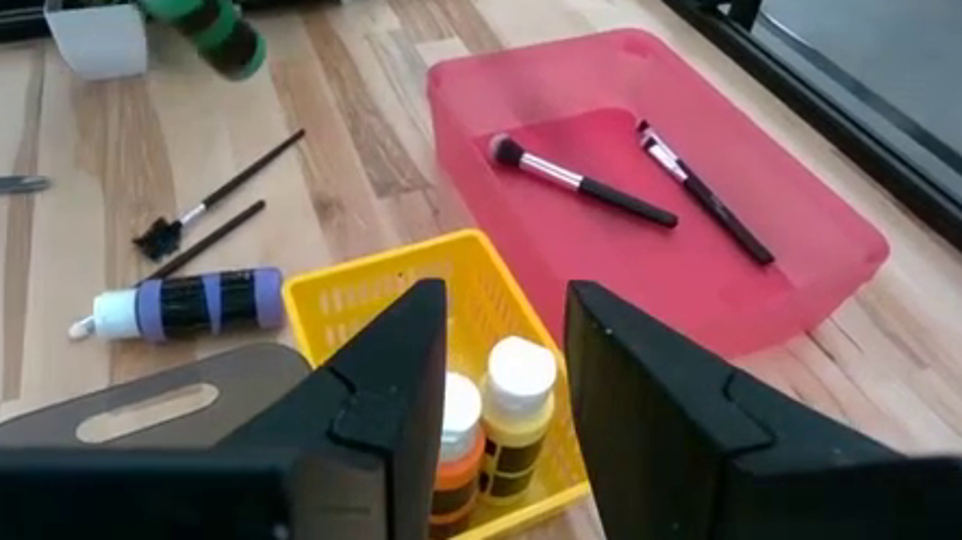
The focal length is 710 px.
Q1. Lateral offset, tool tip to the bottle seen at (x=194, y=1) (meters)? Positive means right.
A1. -0.134

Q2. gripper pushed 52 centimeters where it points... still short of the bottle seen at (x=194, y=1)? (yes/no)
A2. No

